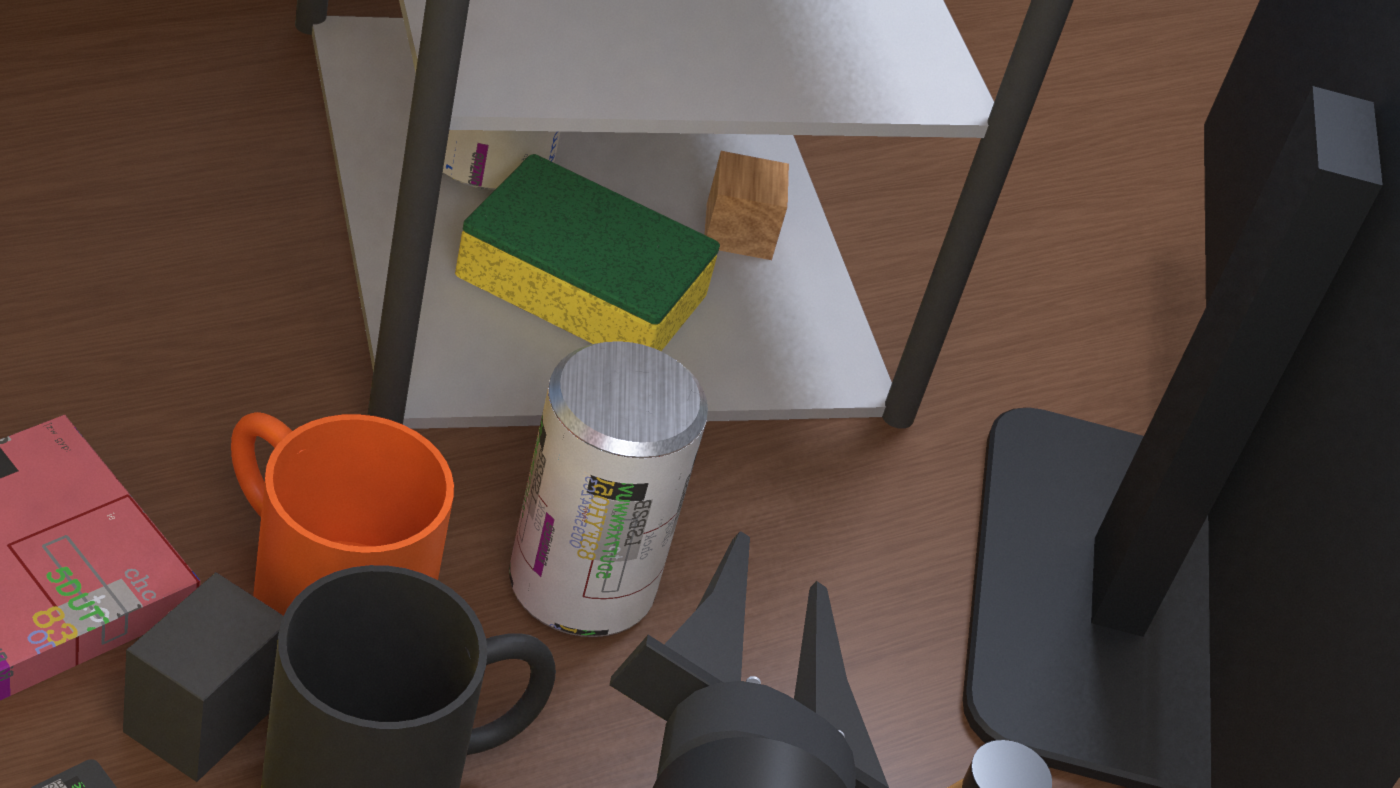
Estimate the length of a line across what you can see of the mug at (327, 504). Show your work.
Actual size ≈ 7.9 cm
Edges: (259, 515), (453, 485)
Apparent size = √((453 - 259)² + (515 - 485)²) = 196 px
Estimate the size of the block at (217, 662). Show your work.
Actual size ≈ 7.5 cm
Edges: (136, 740), (273, 609)
Apparent size = √((273 - 136)² + (740 - 609)²) = 190 px
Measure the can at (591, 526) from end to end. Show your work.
Actual size ≈ 13.3 cm
Edges: (561, 631), (644, 345)
Apparent size = √((644 - 561)² + (631 - 345)²) = 298 px
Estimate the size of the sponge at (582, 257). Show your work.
Actual size ≈ 11.8 cm
Edges: (477, 207), (693, 310)
Apparent size = √((693 - 477)² + (310 - 207)²) = 239 px
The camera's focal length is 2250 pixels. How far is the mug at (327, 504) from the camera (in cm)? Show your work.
Depth = focal length · actual size / apparent size = 2250 · 7.9 / 196 = 90.7 cm
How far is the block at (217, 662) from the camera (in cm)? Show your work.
Depth = focal length · actual size / apparent size = 2250 · 7.5 / 190 = 88.8 cm
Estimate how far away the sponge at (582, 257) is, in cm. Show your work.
Depth = focal length · actual size / apparent size = 2250 · 11.8 / 239 = 111.1 cm
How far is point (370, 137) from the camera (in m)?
1.181
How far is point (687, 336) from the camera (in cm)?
112.1
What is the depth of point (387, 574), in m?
0.856
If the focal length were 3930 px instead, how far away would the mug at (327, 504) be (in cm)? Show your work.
Depth = focal length · actual size / apparent size = 3930 · 7.9 / 196 = 158.4 cm
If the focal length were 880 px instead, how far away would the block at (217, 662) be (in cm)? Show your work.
Depth = focal length · actual size / apparent size = 880 · 7.5 / 190 = 34.7 cm
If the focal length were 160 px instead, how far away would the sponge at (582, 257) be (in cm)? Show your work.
Depth = focal length · actual size / apparent size = 160 · 11.8 / 239 = 7.9 cm
